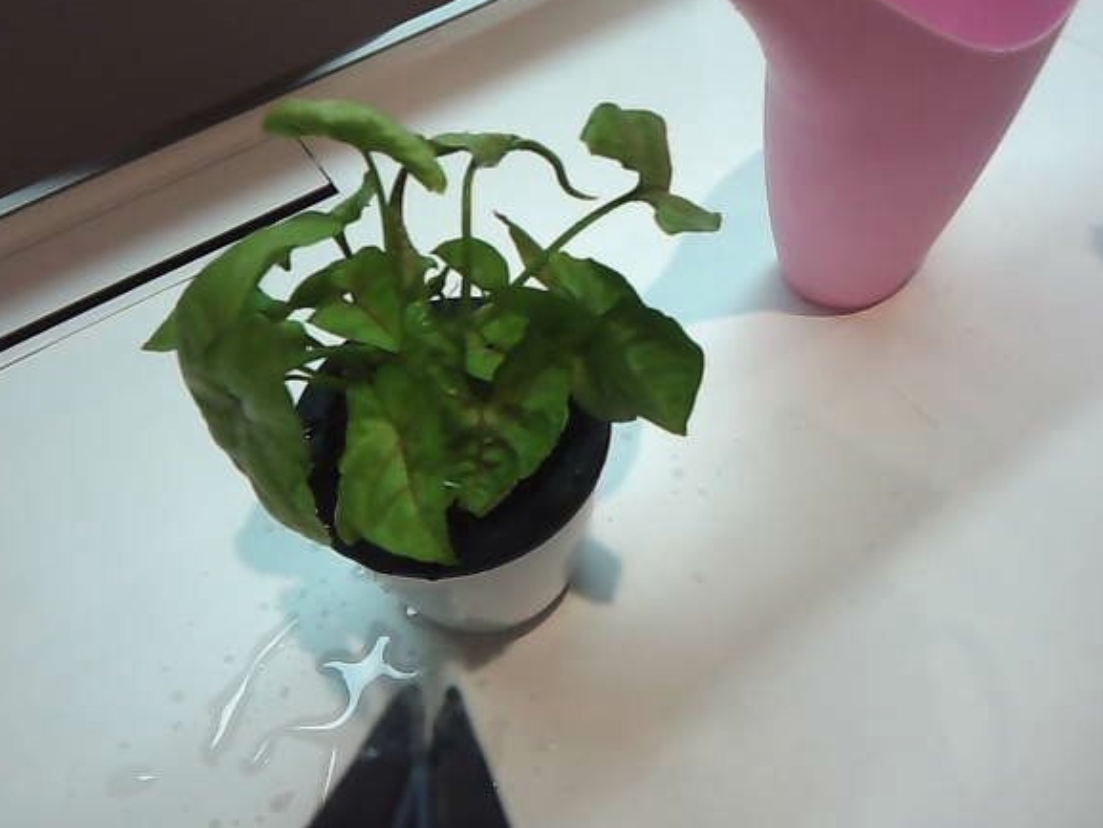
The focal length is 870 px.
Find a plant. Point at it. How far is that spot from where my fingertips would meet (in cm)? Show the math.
Where the fingertips would meet: at (430, 719), depth ≈ 9.5 cm
Plant: at (457, 383), depth ≈ 27.1 cm
Forward = object depth - fingertip depth = 27.1 - 9.5 = 17.6 cm
Right of the fingertips ≈ -0.9 cm
Down from the fingertips ≈ -3.4 cm
Total distance = sqrt(forward^2 + right^2 + down^2) = sqrt(17.6^2 + (-0.9)^2 + (-3.4)^2) = 17.9 cm
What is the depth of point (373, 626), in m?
0.440
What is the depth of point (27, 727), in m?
0.429
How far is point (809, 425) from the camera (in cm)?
48.2
